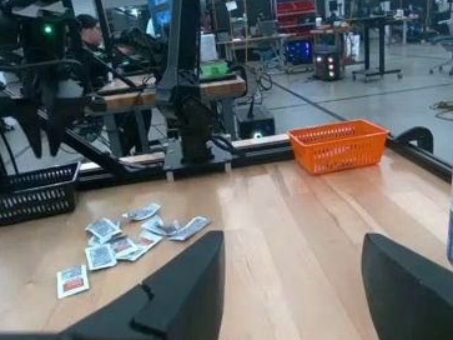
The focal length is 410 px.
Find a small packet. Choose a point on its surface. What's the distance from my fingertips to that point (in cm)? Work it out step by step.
Where the fingertips would meet: pixel (294, 260), depth ≈ 10.9 cm
Small packet: pixel (73, 278), depth ≈ 45.7 cm
Forward = object depth - fingertip depth = 45.7 - 10.9 = 34.8 cm
Right of the fingertips ≈ -21.5 cm
Down from the fingertips ≈ 7.9 cm
Straight-line distance = sqrt(forward^2 + right^2 + down^2) = sqrt(34.8^2 + (-21.5)^2 + 7.9^2) = 41.7 cm
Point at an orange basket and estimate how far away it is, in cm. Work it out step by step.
Position in the image: (336, 146)
Opposite edges: (295, 153), (386, 139)
Span in pixels = sqrt((386 - 295)^2 + (153 - 139)^2) = 92 px
True span ≈ 15.3 cm
Distance = focal length * true span / span in pixels = 410 * 15.3 / 92 = 68.2 cm
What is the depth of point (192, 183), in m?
0.71
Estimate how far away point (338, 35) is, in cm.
423.0
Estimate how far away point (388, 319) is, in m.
0.09
